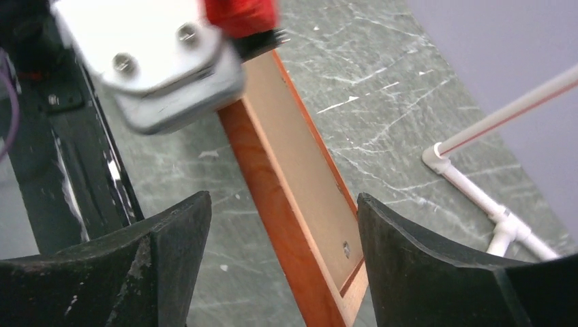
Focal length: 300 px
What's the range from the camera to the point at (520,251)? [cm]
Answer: The point at (520,251) sits about 54.9 cm away.
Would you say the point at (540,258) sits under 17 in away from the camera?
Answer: No.
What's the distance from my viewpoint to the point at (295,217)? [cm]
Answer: The point at (295,217) sits about 14.9 cm away.
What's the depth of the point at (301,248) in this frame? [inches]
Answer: I'd say 5.7 in.
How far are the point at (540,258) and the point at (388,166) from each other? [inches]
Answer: Close to 13.0 in.
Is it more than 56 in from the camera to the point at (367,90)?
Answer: No.
